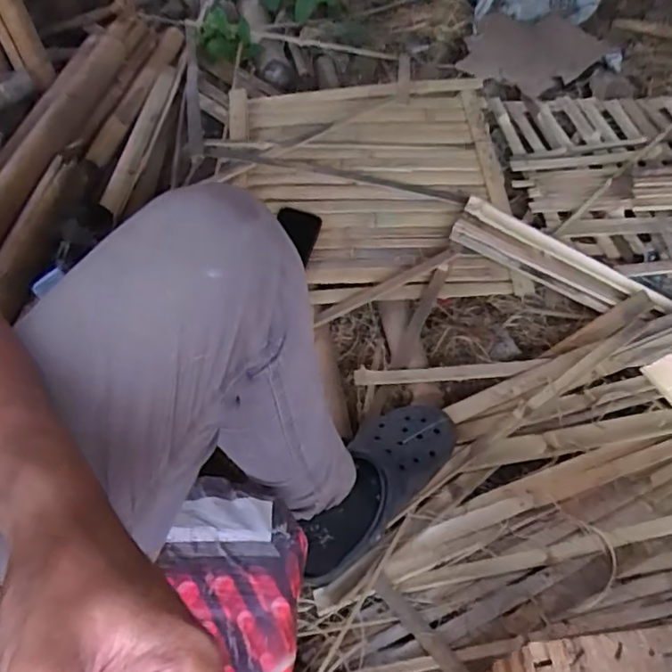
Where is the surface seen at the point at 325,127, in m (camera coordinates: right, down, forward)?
(-0.019, -0.384, 1.085)

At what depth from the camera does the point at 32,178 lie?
100.7 centimetres

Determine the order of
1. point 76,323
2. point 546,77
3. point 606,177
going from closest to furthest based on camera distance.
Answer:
1. point 76,323
2. point 606,177
3. point 546,77

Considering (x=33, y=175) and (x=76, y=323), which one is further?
(x=33, y=175)

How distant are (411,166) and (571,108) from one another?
0.57 metres

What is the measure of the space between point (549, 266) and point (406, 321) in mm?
257

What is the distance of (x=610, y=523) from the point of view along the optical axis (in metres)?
0.75

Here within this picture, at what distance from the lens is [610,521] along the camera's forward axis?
75.3 centimetres

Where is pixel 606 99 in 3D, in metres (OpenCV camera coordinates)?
(0.641, -0.560, 1.392)

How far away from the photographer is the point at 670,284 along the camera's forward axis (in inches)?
39.88

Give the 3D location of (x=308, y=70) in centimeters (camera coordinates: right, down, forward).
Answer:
(-6.2, -60.5, 134.0)

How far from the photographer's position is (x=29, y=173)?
101.1cm

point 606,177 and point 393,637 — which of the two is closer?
point 393,637

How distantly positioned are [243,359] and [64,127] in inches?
32.94

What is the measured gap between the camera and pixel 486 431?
0.82 metres

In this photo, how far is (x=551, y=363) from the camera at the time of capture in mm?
874

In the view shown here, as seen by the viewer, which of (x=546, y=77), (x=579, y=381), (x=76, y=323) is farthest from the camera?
(x=546, y=77)

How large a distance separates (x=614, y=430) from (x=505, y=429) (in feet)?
0.48

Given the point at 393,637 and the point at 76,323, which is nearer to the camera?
the point at 76,323

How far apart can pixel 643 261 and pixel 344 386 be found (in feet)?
1.92

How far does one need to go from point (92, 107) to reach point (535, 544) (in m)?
1.13

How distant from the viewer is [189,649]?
221 millimetres

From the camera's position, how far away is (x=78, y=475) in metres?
0.26
